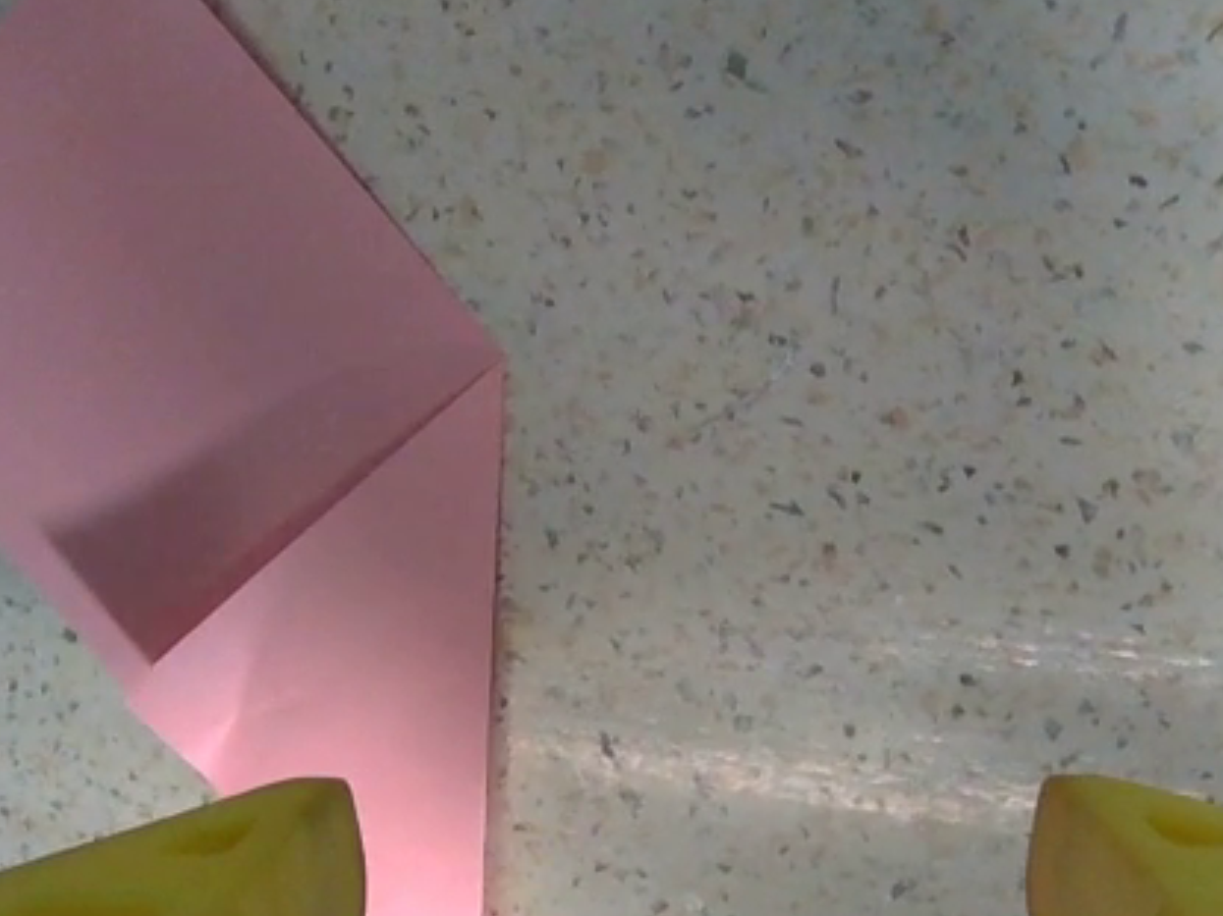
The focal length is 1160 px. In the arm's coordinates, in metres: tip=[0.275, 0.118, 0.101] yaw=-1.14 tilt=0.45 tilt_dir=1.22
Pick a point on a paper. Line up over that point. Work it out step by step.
Paper: at (175, 366)
Spot straight below the gripper: (883, 546)
Error right in the picture: about -0.135 m
Error up in the picture: about 0.025 m
Picture right, in the arm's axes = (cos(yaw), sin(yaw)) = (cos(-1.14), sin(-1.14)) = (0.418, -0.909)
Picture up, in the arm's axes = (-sin(yaw), cos(yaw)) = (0.909, 0.418)
Move = error right * picture right + error up * picture up = -0.135 * (0.418, -0.909) + 0.025 * (0.909, 0.418) = (-0.034, 0.133) m
Target = tip + move = (0.275, 0.118) + (-0.034, 0.133) = (0.241, 0.251) m
Distance to move = sqrt((-0.034)^2 + 0.133^2) = 0.137 m
Lined up already (within 0.02 m)? 0.137 >= 0.02, so no
